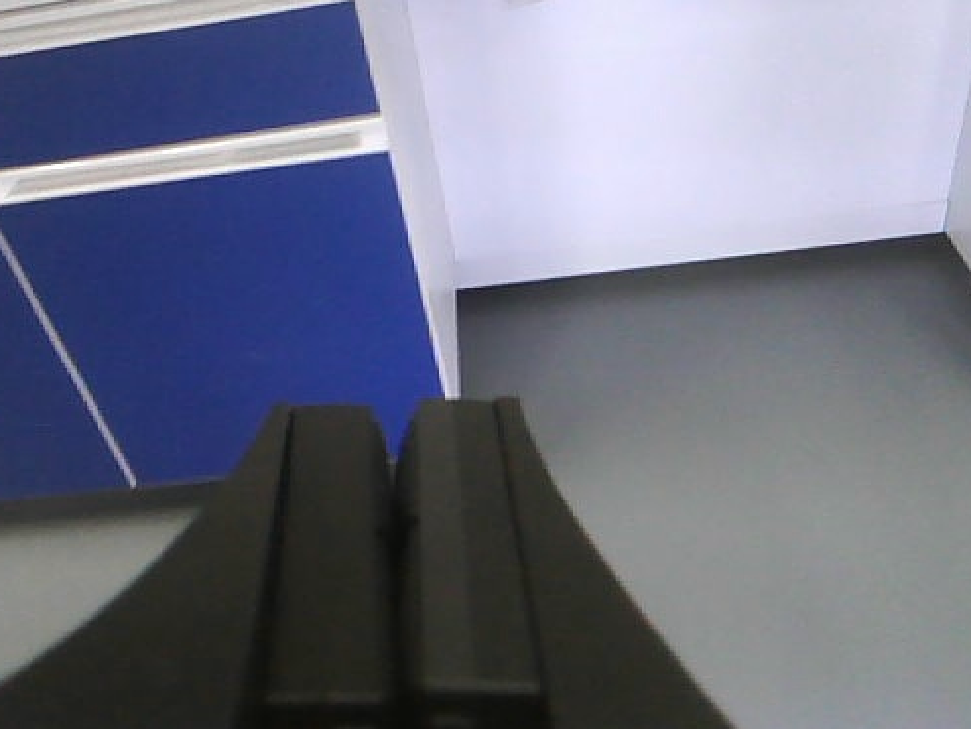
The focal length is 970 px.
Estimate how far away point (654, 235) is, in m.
1.34
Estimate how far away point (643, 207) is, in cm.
131.3
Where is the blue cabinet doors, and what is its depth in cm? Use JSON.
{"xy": [180, 322], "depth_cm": 100.2}
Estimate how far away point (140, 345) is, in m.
1.03
